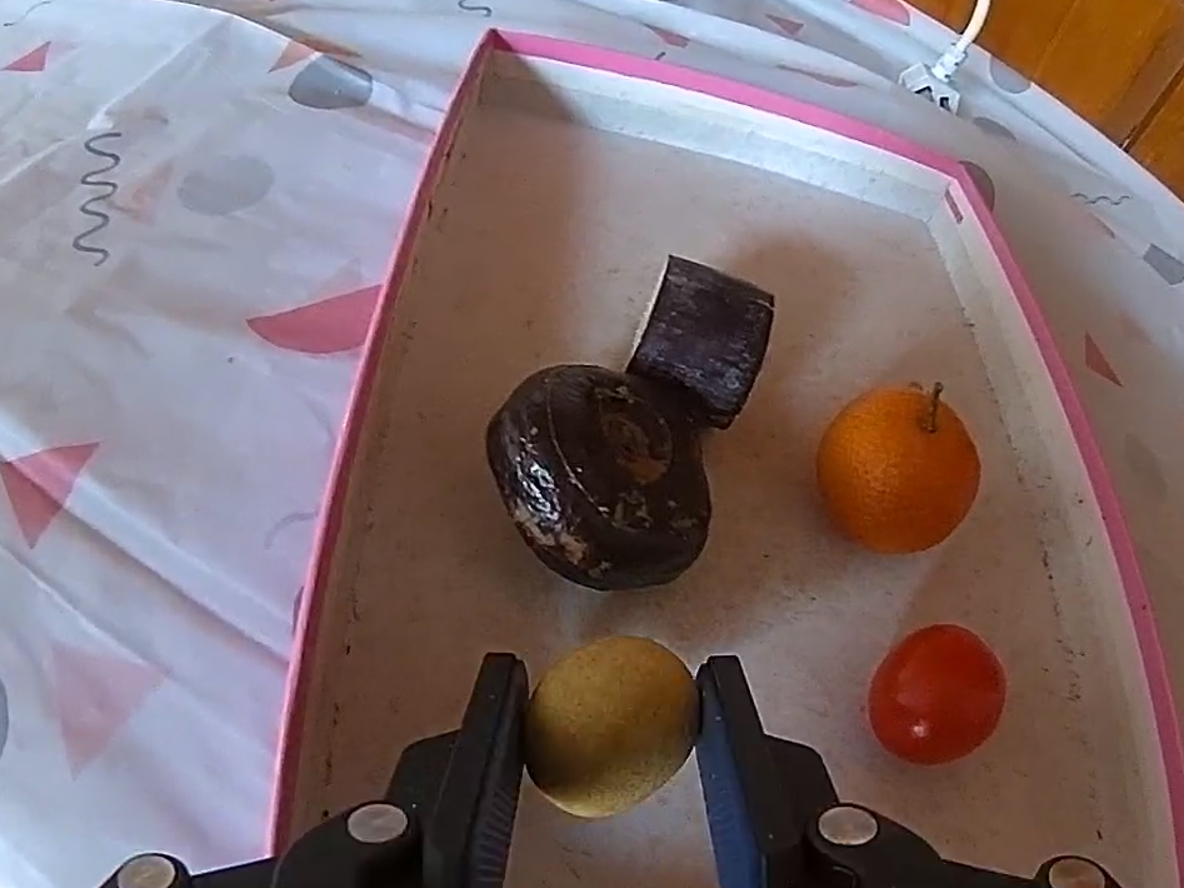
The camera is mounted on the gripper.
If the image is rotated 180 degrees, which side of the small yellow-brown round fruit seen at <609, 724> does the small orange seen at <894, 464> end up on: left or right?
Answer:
Left
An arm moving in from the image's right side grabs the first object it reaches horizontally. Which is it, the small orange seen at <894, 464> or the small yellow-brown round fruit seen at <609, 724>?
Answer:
The small orange
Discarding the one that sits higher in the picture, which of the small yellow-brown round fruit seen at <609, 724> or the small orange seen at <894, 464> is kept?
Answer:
The small yellow-brown round fruit
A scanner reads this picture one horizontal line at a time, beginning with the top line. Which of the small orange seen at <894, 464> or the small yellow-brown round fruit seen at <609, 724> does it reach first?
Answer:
The small orange
